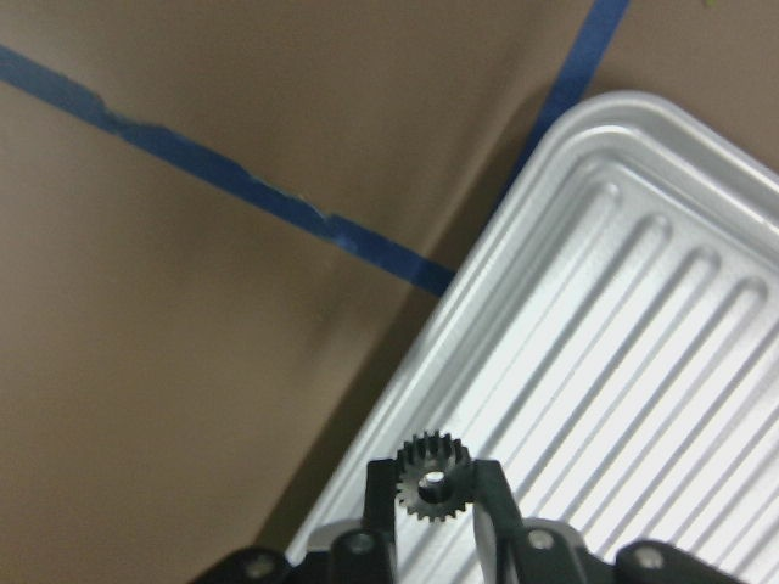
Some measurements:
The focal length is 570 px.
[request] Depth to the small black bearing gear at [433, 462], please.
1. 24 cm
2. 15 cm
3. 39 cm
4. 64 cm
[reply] 2. 15 cm
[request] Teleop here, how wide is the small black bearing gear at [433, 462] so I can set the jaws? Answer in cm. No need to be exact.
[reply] 2 cm
